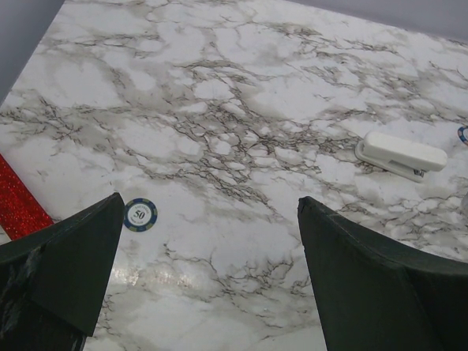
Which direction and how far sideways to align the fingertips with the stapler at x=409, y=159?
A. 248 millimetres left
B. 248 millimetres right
B
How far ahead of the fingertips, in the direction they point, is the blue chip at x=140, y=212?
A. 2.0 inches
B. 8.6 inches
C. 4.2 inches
C
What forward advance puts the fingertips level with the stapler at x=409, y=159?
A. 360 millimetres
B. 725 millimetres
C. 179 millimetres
C
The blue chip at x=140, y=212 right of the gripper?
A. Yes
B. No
B
